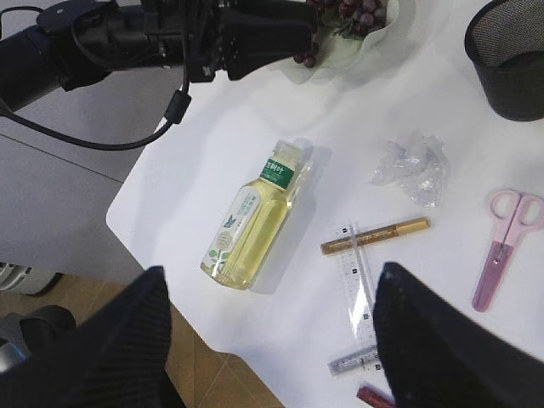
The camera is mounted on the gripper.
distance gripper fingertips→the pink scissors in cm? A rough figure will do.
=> About 37 cm.
